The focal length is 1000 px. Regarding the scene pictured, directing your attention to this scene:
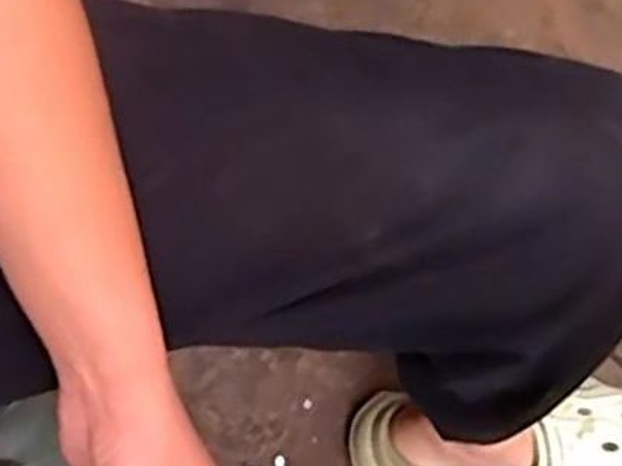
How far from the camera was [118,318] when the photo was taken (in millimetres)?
444

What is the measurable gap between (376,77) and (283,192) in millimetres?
69

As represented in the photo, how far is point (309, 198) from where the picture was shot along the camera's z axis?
0.461 meters

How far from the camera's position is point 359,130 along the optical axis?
456mm

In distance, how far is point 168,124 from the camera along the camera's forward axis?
462 millimetres

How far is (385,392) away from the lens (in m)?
0.900

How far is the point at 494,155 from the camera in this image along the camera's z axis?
442mm

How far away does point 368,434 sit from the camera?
2.864 ft

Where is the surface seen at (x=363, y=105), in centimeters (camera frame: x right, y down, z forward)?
(2.4, -5.9, 46.0)

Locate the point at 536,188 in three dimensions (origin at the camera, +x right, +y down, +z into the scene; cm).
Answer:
(9.8, -2.0, 44.7)

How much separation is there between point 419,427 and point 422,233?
43.2 cm

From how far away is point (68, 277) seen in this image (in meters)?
0.435

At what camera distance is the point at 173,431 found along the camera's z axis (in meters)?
0.459

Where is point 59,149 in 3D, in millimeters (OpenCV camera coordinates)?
(-109, -36, 424)

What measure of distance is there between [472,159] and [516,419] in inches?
10.41

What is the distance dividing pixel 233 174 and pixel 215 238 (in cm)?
3.1
